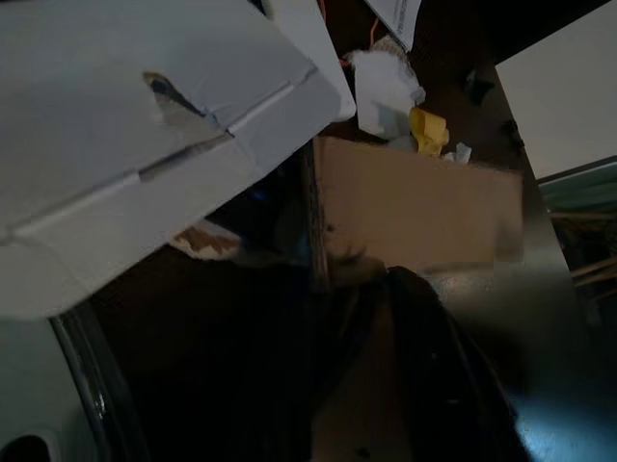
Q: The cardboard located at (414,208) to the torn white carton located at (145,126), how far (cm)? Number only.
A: 7.8
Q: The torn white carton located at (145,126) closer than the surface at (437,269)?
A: yes
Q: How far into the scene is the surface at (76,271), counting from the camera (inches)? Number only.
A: 2.5
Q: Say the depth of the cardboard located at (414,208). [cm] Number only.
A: 11.9
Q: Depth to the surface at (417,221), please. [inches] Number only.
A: 4.7
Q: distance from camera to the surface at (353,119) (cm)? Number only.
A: 14.4
